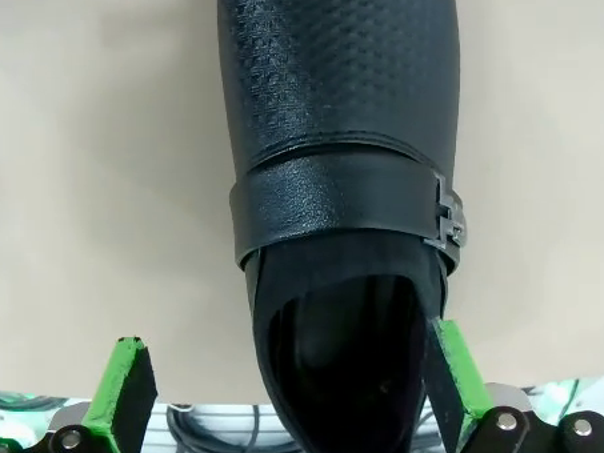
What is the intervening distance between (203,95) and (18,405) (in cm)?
46.1

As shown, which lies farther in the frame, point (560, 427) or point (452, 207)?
point (452, 207)

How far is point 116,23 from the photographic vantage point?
178mm

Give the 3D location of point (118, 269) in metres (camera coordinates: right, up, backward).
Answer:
(-0.094, -0.022, -0.234)

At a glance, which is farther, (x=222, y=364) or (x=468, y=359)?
(x=222, y=364)

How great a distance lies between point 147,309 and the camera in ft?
0.811

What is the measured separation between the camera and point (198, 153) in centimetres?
20.8

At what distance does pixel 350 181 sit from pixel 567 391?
52.7 cm

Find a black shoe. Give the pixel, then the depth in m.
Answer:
(342, 152), 0.134 m

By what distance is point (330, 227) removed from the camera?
0.128m

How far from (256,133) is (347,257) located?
0.046 metres

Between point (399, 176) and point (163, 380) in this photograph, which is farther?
point (163, 380)

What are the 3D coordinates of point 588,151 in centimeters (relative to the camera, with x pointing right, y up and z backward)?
(14.8, 3.9, -21.7)

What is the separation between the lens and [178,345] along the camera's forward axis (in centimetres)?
26.0

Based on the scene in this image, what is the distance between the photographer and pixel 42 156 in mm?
203

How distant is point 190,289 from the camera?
0.796 ft

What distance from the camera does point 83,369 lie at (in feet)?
0.876

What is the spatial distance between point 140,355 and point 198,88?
0.117 metres
